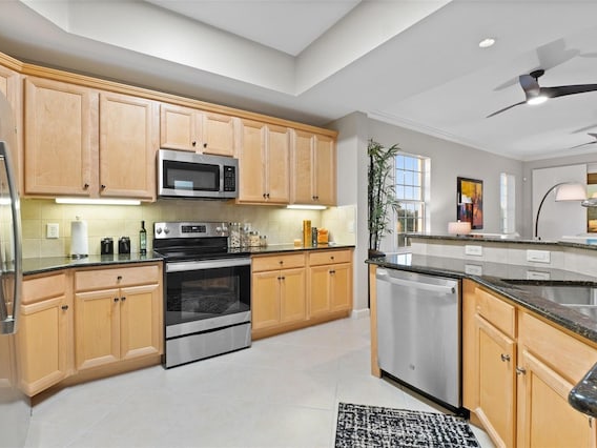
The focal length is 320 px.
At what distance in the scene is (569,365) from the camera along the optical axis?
112 centimetres

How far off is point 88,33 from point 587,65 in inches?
182

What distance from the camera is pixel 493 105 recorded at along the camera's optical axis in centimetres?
440

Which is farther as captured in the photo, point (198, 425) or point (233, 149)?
point (233, 149)

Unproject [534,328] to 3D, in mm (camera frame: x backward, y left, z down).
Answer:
(-1338, -987, 438)

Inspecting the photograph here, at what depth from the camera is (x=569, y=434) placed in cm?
112

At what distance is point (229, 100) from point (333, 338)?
278 centimetres

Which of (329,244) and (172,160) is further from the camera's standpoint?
(329,244)

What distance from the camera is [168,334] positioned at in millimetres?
2635

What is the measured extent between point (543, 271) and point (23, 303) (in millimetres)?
3230

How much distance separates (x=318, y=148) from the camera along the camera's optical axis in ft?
13.0

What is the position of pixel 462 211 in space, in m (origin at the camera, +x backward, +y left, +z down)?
(-5.92, -3.05, -0.22)

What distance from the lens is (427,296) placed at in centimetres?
204

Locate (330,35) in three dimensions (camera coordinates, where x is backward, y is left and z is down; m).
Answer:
(-2.83, -0.28, -1.68)

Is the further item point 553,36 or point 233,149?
point 233,149

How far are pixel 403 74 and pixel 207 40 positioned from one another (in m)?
1.75

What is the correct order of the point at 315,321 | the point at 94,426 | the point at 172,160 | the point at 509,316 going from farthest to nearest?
the point at 315,321 → the point at 172,160 → the point at 94,426 → the point at 509,316

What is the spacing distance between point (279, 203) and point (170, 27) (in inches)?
75.5

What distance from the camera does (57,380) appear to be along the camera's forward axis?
7.15 feet

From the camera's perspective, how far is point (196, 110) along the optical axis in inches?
121

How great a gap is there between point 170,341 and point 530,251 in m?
2.80

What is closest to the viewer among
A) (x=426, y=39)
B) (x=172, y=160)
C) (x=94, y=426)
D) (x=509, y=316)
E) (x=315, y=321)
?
(x=509, y=316)

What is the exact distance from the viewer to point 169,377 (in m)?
2.49
